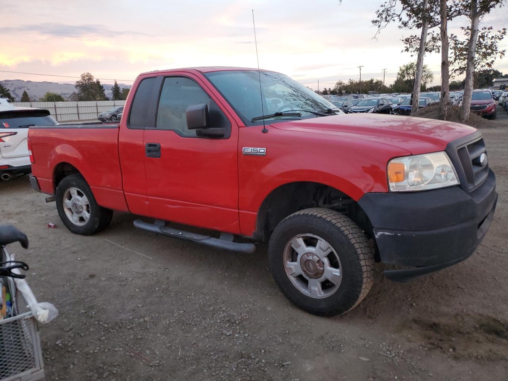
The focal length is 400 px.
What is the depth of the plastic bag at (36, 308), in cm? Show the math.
Edge pixels: (7, 258), (54, 318)
Actual size ≈ 39.9 cm
Size in pixels = √((54 - 7)² + (318 - 258)²) = 76 px
Distance = focal length · actual size / size in pixels = 400 · 39.9 / 76 = 210.0 cm
